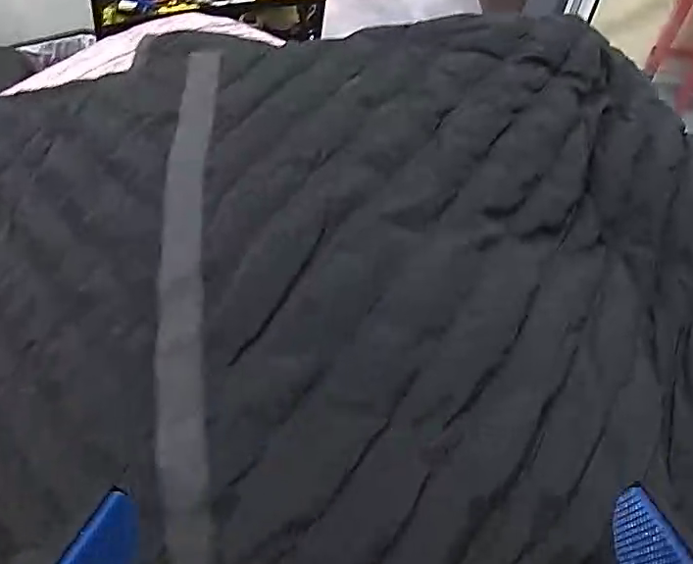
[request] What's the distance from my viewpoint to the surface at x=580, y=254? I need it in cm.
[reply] Roughly 19.1 centimeters from the viewpoint.
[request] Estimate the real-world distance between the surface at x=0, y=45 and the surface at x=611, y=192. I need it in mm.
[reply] The distance is about 1056 millimeters.
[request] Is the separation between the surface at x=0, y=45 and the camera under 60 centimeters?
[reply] No
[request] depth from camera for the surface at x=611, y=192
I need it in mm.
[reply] Roughly 203 millimeters from the viewpoint.
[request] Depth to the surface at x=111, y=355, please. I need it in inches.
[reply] Somewhere near 6.3 inches.
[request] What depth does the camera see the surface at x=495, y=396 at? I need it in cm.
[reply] Its depth is about 16.1 centimeters.
